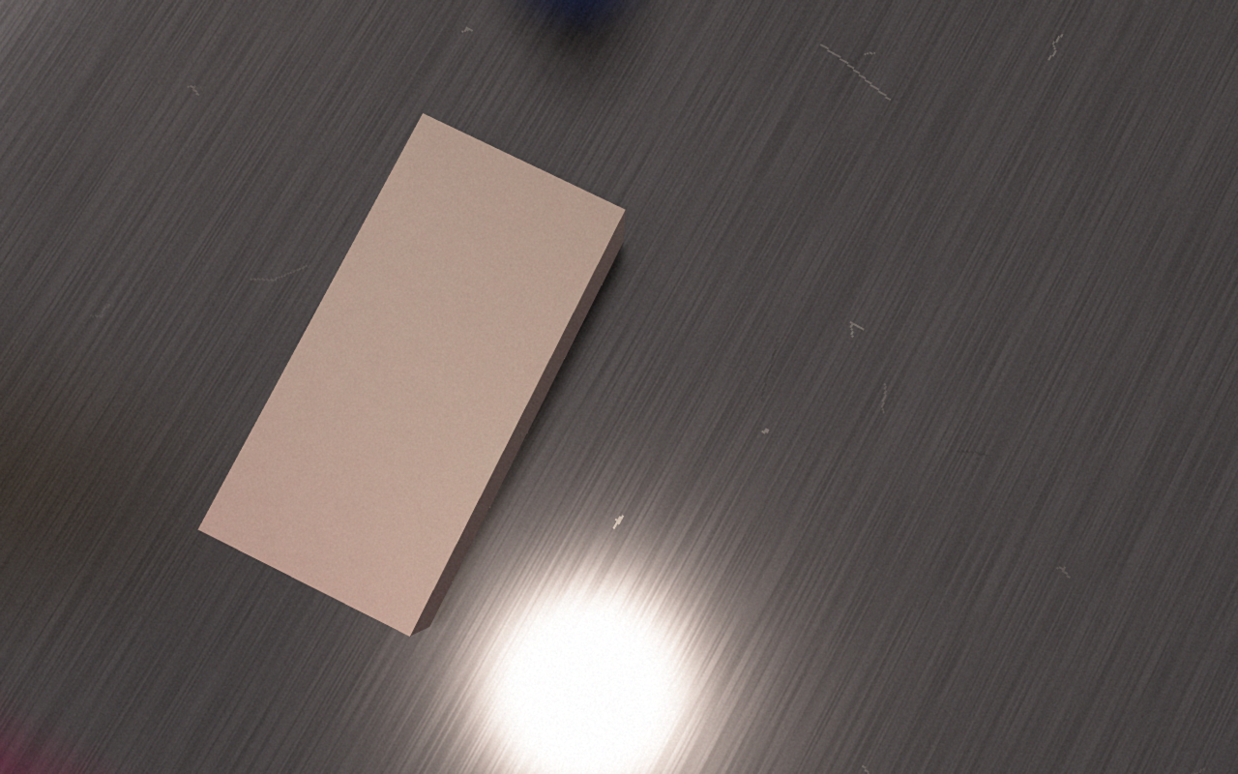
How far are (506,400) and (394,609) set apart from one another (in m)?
0.05

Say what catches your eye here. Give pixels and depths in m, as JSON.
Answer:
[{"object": "block", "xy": [418, 376], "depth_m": 0.234}]

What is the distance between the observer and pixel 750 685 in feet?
0.82

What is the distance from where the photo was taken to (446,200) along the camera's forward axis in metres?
0.24

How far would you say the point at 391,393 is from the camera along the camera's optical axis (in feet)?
0.77

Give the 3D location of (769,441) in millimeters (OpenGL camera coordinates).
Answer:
(36, -13, -259)

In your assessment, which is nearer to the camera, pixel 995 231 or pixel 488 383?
pixel 488 383

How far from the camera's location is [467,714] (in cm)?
24.9

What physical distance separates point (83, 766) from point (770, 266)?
197 mm

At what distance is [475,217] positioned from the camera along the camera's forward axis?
0.24m

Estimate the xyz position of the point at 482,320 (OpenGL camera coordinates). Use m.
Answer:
(-0.030, 0.014, -0.236)

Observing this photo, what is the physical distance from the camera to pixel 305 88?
27.0 cm

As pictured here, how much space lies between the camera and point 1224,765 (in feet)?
0.82

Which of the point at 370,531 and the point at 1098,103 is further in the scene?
the point at 1098,103

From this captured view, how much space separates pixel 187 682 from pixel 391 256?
4.28 inches

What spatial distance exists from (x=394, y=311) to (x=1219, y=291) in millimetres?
197

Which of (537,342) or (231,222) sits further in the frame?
(231,222)

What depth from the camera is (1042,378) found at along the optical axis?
261 millimetres
